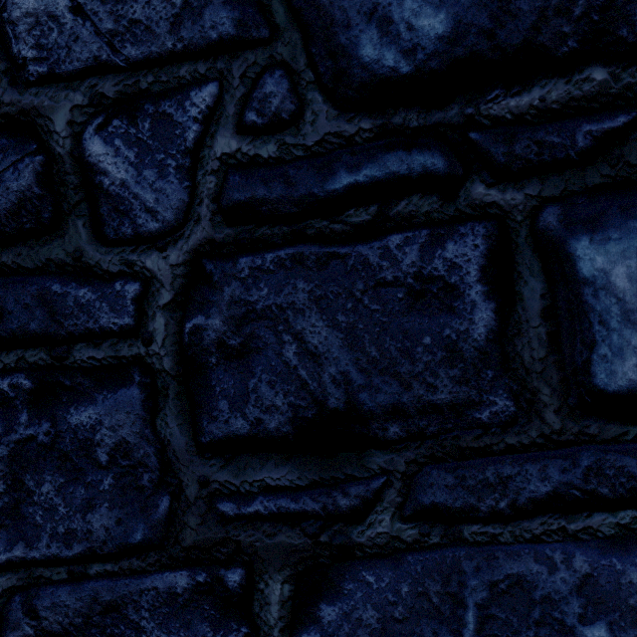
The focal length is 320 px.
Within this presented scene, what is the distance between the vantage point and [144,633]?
2.84 feet

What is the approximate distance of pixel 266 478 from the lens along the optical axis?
0.84 m

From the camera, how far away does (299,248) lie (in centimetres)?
82

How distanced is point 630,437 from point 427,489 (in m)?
0.51

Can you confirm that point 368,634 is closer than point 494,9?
No

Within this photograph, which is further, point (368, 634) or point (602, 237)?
point (368, 634)

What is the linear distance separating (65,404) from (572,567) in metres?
1.38

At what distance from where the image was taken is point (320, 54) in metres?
0.80

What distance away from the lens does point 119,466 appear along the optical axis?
0.86 m

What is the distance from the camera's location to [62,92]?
84 centimetres

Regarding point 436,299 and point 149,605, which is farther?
point 149,605

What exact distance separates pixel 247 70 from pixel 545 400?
1.13 metres

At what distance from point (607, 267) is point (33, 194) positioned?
1487mm

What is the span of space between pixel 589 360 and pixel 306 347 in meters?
0.70

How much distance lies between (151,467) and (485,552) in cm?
89

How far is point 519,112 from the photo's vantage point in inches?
30.7

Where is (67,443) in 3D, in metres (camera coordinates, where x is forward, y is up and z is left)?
(0.87, -0.34, 0.68)

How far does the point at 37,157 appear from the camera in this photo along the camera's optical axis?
2.79 feet

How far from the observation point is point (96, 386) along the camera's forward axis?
0.86 meters

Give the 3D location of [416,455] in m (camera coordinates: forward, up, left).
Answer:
(0.81, -0.35, -0.25)

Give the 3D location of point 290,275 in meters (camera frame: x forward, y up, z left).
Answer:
(0.82, 0.11, 0.07)
